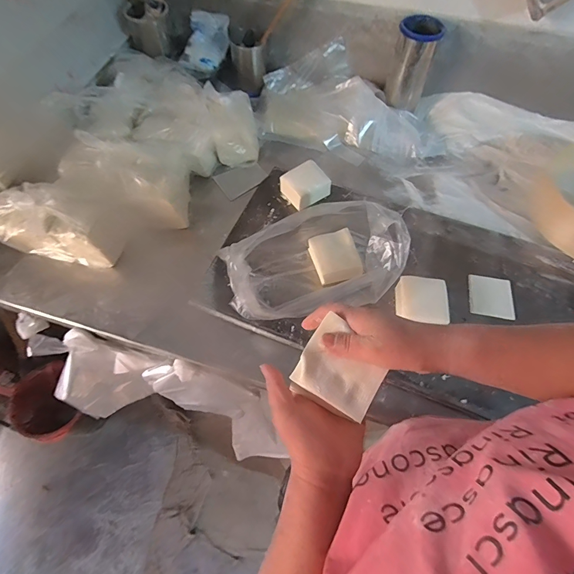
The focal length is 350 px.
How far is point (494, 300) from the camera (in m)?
0.619
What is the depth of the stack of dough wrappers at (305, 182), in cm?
71.7
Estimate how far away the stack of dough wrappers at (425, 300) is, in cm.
58.7
